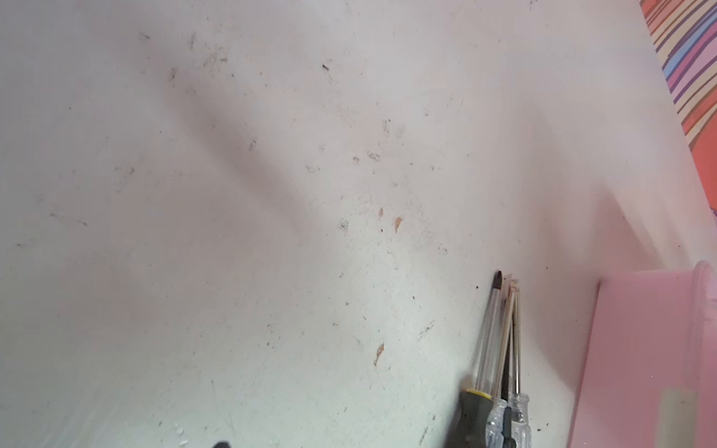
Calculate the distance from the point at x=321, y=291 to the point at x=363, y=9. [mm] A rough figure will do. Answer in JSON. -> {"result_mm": 134}
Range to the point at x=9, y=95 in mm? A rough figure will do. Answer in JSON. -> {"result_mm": 109}
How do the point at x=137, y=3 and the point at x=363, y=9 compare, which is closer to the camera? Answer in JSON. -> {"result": "point at x=137, y=3"}
